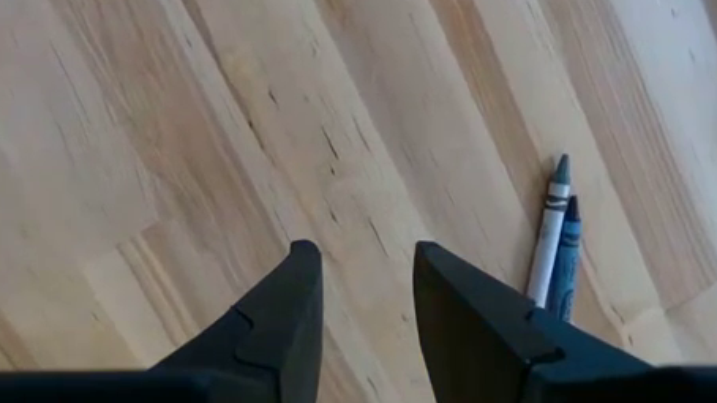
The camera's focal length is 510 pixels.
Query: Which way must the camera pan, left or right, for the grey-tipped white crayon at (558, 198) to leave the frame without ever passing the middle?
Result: left
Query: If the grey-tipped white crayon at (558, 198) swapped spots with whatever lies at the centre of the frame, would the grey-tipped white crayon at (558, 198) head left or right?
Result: left
